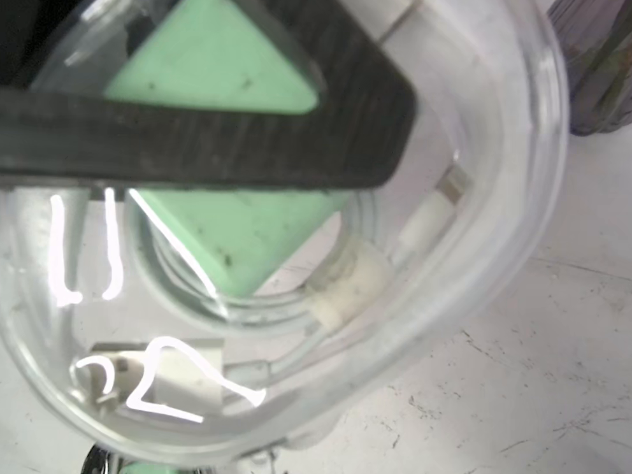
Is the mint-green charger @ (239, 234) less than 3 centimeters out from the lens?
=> no
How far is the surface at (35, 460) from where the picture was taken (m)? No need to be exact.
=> ~0.28 meters
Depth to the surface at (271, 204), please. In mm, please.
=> ~71 millimeters
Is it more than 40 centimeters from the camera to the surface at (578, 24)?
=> no
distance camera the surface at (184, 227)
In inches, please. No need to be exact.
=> ~3 inches
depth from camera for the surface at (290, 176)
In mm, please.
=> ~63 millimeters
